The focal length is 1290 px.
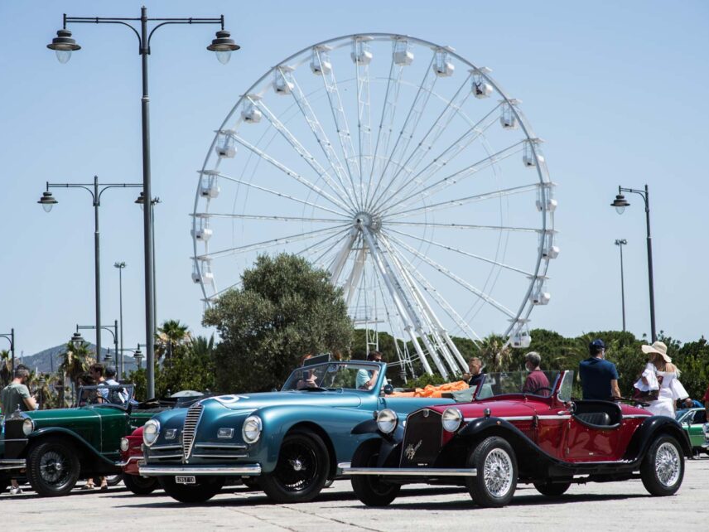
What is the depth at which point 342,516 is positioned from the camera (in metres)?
11.3

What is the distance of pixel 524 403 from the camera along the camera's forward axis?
12.7m

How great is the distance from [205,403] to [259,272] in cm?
3546

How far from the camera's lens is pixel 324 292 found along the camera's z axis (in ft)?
158

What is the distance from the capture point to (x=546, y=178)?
39550 mm

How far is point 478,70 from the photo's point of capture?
130 ft

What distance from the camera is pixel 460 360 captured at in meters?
41.6

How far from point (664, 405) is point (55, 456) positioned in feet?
26.8

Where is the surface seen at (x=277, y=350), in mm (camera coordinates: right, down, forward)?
(-2831, 3073, 47147)

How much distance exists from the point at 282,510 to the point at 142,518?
1320 mm

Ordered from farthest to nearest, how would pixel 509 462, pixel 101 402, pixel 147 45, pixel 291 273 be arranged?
pixel 291 273 → pixel 147 45 → pixel 101 402 → pixel 509 462

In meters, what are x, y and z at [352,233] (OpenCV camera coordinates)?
(-0.07, -1.02, 40.38)

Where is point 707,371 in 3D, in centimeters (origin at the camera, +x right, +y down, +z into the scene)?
(1363, 408, 4983)

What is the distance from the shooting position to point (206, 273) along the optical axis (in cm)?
4258

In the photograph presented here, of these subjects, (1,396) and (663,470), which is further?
(1,396)

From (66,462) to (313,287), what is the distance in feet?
104

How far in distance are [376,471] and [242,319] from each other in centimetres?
3599

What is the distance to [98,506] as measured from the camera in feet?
46.1

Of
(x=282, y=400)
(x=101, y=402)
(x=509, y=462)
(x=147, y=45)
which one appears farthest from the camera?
(x=147, y=45)

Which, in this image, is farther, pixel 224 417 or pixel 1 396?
pixel 1 396

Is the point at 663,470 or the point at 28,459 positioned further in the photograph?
the point at 28,459

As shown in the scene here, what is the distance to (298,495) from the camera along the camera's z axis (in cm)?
1345

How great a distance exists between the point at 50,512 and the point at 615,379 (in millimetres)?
6403
